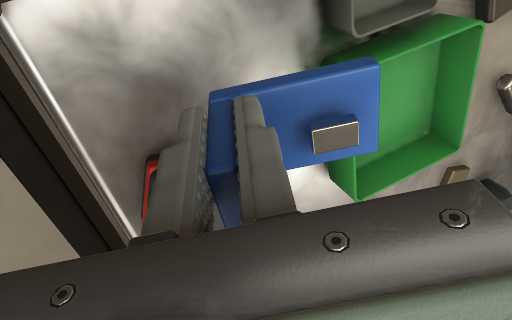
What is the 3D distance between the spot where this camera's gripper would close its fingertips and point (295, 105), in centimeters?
3.5

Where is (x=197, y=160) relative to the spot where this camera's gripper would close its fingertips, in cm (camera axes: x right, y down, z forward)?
(-0.5, 1.7, -3.9)

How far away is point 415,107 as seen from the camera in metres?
0.395

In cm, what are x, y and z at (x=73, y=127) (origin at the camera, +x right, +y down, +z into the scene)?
(-13.5, -2.4, 25.2)

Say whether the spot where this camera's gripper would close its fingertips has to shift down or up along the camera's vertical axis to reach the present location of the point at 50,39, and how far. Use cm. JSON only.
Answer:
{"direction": "up", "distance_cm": 6.1}

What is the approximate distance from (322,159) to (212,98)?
66 millimetres

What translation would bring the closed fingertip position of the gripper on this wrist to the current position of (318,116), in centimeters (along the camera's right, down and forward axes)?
(4.4, -0.4, 1.3)

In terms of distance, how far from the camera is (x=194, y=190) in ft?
0.329

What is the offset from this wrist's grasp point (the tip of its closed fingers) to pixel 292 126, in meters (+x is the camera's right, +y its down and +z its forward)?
(0.032, 0.001, 0.015)

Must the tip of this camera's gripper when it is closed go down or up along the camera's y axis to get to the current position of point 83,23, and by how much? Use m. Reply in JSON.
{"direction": "up", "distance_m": 0.072}

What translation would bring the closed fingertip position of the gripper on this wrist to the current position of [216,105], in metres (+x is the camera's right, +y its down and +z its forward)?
(-0.003, -0.007, -0.001)

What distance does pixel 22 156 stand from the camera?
76.5cm

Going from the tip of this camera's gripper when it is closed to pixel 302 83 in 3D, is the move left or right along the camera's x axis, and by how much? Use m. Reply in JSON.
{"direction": "right", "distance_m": 0.035}

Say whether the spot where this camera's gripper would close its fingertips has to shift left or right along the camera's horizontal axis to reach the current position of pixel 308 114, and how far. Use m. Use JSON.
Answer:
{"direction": "right", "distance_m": 0.039}

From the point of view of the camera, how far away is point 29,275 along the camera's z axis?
0.068 m

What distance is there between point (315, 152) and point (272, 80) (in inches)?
1.54

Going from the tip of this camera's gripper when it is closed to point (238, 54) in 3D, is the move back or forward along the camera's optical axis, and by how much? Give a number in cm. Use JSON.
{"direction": "forward", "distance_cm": 12.7}

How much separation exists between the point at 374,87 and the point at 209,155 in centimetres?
8.7

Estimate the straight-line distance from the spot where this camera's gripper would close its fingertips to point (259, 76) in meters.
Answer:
0.156

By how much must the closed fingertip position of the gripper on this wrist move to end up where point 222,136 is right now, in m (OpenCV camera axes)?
(0.002, 0.008, -0.022)
